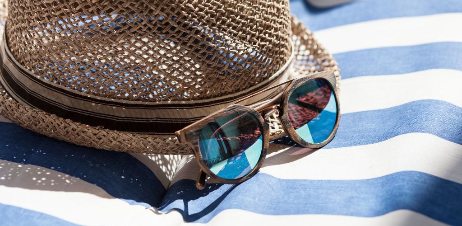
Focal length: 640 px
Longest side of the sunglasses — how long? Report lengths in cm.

13.1 cm

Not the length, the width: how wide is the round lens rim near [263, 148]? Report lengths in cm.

5.7 cm

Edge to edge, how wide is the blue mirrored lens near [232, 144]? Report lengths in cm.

5.3 cm

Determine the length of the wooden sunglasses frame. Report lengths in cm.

13.3 cm

